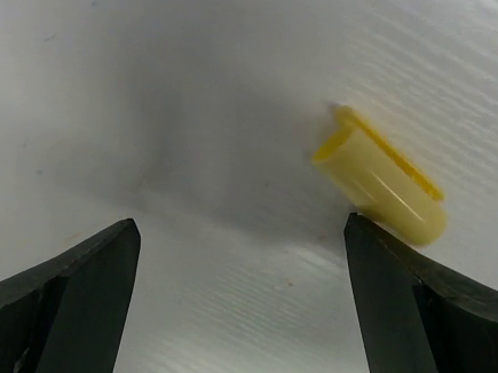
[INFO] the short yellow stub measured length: 5 cm
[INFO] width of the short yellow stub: 2 cm
